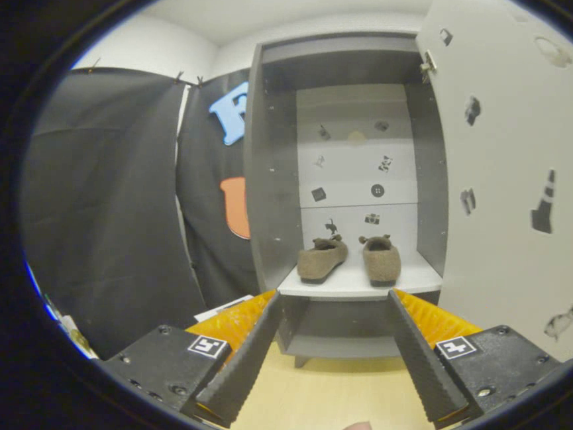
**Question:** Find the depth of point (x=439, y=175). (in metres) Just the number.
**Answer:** 0.349

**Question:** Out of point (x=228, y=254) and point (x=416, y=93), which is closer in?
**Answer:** point (x=416, y=93)

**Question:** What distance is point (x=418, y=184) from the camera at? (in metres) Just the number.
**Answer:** 0.505

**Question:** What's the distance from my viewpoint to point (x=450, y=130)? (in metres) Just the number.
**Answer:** 0.251

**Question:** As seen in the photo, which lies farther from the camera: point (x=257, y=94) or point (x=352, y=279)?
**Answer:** point (x=352, y=279)

